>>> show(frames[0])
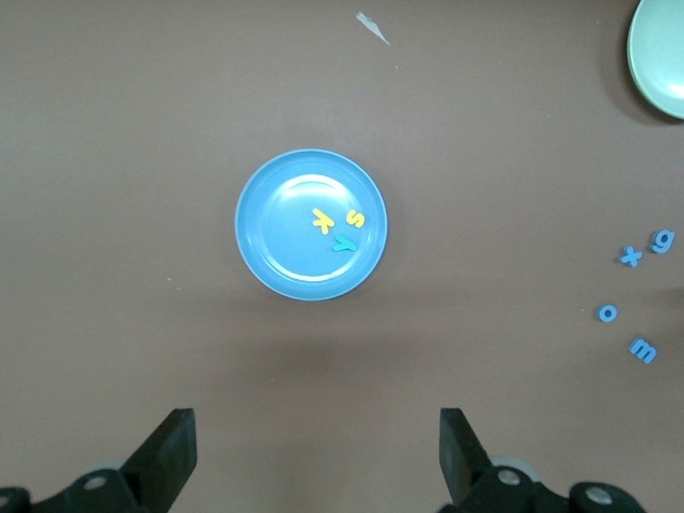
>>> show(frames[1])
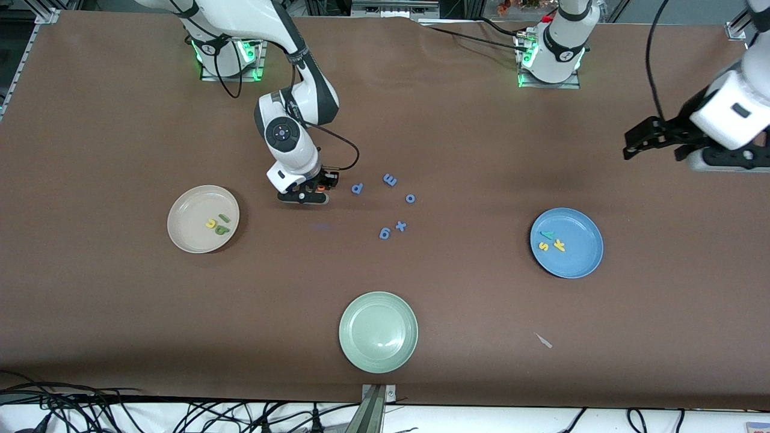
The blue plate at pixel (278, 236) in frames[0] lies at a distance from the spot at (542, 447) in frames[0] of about 19.8 inches.
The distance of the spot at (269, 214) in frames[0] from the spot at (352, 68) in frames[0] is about 8.6 inches.
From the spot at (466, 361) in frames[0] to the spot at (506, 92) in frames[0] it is 14.8 inches.
